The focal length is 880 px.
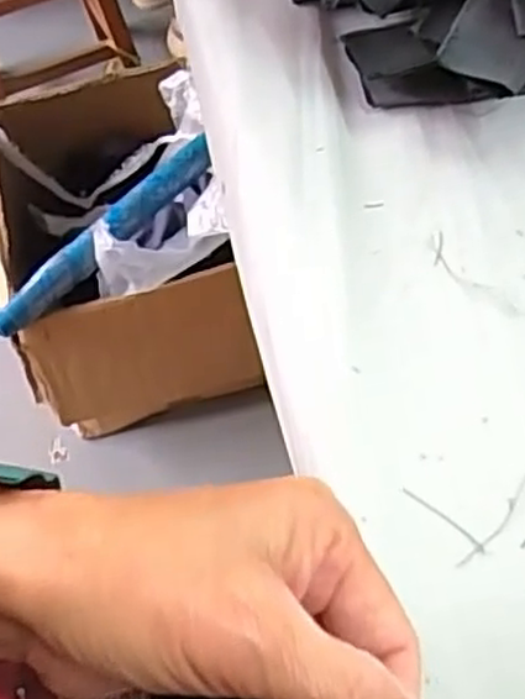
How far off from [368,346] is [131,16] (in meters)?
1.497

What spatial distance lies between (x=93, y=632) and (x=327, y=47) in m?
0.352

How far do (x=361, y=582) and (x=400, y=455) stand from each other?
4.14 inches

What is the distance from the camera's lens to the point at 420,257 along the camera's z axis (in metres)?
0.386

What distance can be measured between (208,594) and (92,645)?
29 millimetres

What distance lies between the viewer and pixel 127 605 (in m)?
0.204

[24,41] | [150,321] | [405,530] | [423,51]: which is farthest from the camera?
[24,41]

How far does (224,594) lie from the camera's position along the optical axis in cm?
20.6

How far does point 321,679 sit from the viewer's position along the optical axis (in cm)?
20.1

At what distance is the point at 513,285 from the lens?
0.374 metres

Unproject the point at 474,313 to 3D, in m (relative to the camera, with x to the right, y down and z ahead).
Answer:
(0.089, -0.016, 0.369)

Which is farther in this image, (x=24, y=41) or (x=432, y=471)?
(x=24, y=41)

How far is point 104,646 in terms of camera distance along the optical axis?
0.680 feet

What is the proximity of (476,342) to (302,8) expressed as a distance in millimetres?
237

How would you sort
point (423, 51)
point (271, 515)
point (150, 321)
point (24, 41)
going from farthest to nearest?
1. point (24, 41)
2. point (150, 321)
3. point (423, 51)
4. point (271, 515)

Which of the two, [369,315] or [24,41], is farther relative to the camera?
[24,41]

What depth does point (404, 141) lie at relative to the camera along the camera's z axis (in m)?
0.429

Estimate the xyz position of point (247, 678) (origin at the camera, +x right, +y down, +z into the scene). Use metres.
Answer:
(-0.003, 0.072, 0.201)

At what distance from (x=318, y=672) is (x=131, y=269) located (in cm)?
77.7

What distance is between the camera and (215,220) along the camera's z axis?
3.173 feet

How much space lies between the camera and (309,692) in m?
0.200

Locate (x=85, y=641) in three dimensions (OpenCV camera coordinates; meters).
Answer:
(-0.040, 0.066, 0.208)

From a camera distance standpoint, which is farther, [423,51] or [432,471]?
[423,51]
